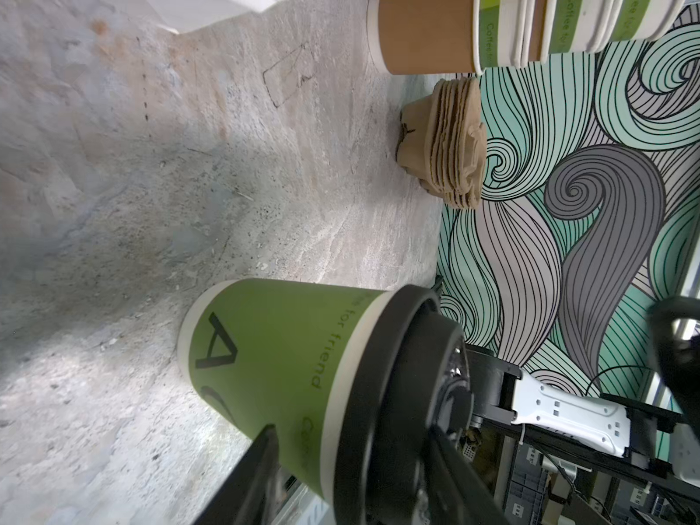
Question: Guess how far point [122, 50] is from the lens. Measure in centimeters. Digits only.
Answer: 11.2

Question: So how far away from us is point [72, 503] in this picture (centimeters)? Digits only.
Answer: 11.2

Question: From where this photo was taken, how far away is point [298, 139] (centimeters)? Digits only.
Answer: 20.3

Question: what is distance of point [135, 224] to the camera
Measure in centimeters. Digits only.
Answer: 12.2

Question: Work out how far point [72, 503] is from point [298, 139]. Measure in centimeters. Digits only.
Answer: 20.5

Question: I'm trying to figure out how much farther back point [201, 139] is than point [47, 245]. Any idea (centimeters)? Digits only.
Answer: 4.4

Question: In three-dimensional space, how far apart are point [5, 29] and point [135, 224] (centimeters)? Digits only.
Answer: 6.2

Question: Please report the distance between the lens and point [5, 29]. Measure in centimeters. Digits only.
Answer: 8.7

